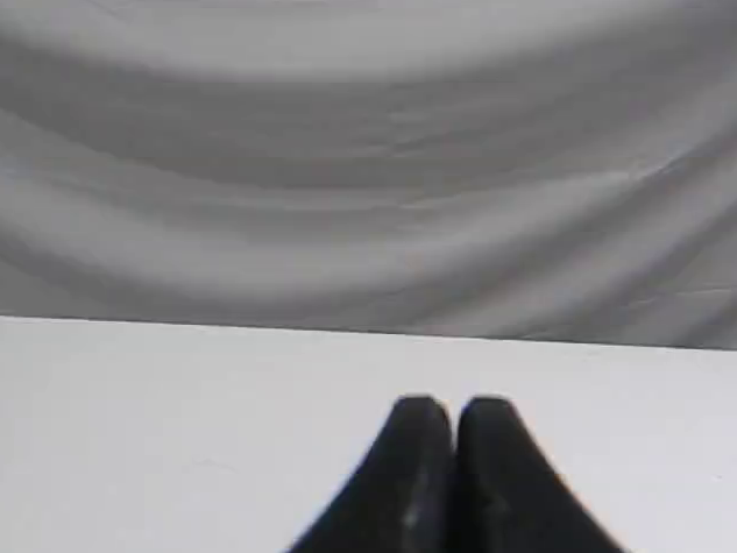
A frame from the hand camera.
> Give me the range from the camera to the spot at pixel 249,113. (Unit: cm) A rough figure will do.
roughly 124 cm
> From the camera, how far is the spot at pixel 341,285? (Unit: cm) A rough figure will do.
roughly 135 cm
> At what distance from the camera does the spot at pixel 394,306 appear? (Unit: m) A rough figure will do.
roughly 1.36 m
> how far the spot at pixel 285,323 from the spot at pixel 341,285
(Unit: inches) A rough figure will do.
roughly 4 in
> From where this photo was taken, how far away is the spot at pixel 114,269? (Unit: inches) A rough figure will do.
roughly 53 in
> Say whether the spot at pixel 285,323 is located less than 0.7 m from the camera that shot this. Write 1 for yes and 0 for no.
0
